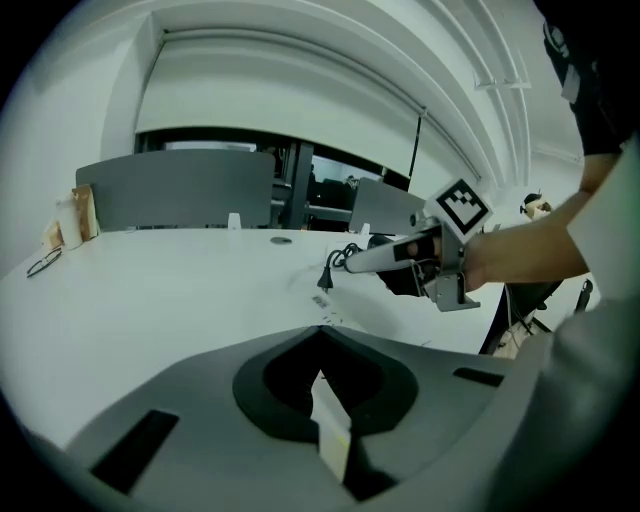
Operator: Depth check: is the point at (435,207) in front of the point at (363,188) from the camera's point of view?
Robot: yes
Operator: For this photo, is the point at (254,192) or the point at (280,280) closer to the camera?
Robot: point at (280,280)
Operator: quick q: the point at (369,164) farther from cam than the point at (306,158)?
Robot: yes
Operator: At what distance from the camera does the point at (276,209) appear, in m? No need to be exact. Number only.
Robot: 0.85
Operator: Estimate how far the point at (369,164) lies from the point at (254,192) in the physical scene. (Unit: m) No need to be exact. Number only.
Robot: 0.82
